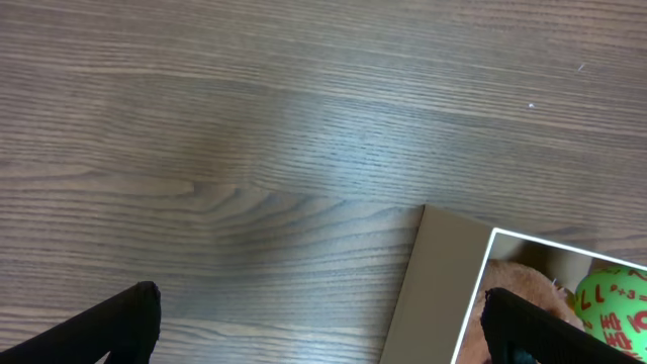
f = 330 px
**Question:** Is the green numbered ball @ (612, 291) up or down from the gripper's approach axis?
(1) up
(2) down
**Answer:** 2

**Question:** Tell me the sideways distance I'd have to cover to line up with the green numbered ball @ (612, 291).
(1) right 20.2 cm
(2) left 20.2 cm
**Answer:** 1

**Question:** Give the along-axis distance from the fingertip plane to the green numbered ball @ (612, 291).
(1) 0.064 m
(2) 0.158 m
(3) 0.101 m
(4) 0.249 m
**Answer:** 3

